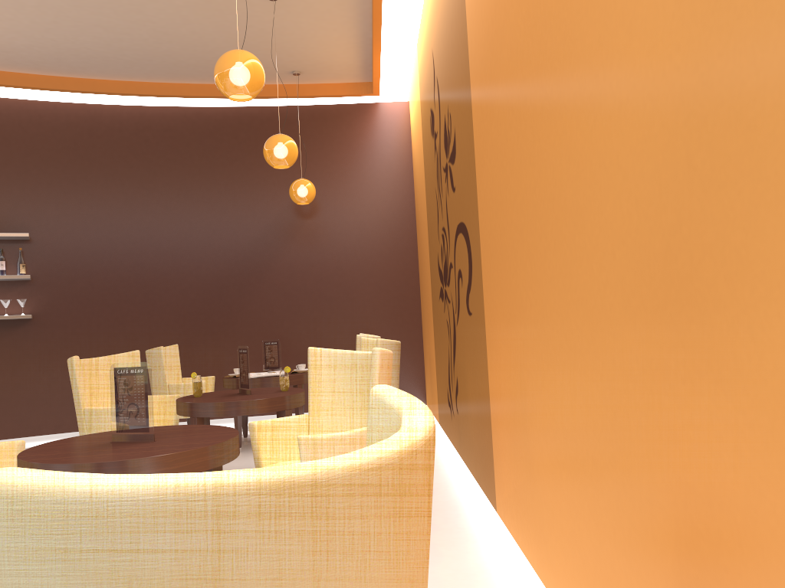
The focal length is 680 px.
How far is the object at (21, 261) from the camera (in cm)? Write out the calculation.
Edges: (21, 248), (21, 275)
Actual size ≈ 28.9 cm
Size in the image = 275 - 248 = 27 px
Depth = focal length · actual size / size in the image = 680 · 28.9 / 27 = 727.9 cm
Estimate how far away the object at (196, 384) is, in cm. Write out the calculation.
Edges: (194, 372), (197, 397)
Actual size ≈ 17.6 cm
Size in the image = √((197 - 194)² + (397 - 372)²) = 25 px
Depth = focal length · actual size / size in the image = 680 · 17.6 / 25 = 478.7 cm
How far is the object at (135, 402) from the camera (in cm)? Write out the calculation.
Edges: (133, 366), (133, 442)
Actual size ≈ 32.5 cm
Size in the image = 442 - 366 = 76 px
Depth = focal length · actual size / size in the image = 680 · 32.5 / 76 = 290.8 cm
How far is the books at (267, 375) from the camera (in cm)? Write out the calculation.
Edges: (248, 375), (281, 372)
Actual size ≈ 30.5 cm
Size in the image = √((281 - 248)² + (375 - 372)²) = 33 px
Depth = focal length · actual size / size in the image = 680 · 30.5 / 33 = 628.5 cm
